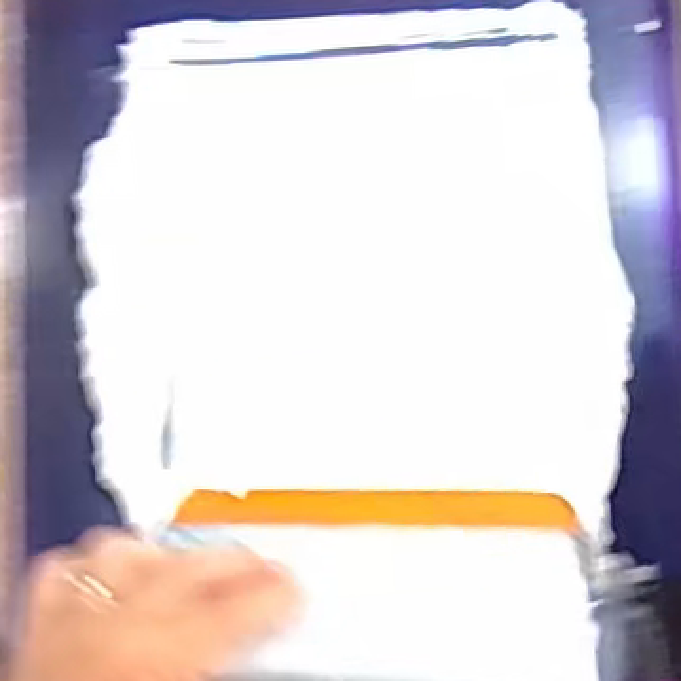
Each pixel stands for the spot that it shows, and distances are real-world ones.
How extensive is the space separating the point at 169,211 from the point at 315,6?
130 millimetres

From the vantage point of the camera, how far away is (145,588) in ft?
1.433

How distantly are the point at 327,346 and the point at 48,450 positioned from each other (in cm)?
14.7

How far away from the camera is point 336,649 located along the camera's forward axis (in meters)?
0.505

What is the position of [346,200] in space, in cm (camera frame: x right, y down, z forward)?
(0.3, -6.9, 55.7)

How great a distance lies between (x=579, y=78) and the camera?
1.779 feet

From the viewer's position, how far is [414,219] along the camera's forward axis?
553mm

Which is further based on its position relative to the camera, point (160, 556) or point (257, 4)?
point (257, 4)

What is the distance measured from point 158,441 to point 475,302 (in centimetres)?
16.9

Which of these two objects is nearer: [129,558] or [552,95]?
[129,558]

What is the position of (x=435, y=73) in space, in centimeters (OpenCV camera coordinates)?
(4.7, -13.2, 55.8)

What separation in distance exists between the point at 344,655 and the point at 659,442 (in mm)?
178

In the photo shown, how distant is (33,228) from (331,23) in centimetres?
17.9

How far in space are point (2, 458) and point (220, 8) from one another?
249 mm

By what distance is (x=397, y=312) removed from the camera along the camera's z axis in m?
0.551

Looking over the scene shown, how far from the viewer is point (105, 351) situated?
54.2 centimetres

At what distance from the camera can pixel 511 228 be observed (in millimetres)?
544

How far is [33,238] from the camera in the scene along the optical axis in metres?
0.555

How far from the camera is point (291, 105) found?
1.844 feet

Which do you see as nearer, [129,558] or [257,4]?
[129,558]

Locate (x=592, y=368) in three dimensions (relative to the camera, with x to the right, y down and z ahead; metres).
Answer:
(0.119, 0.014, 0.521)
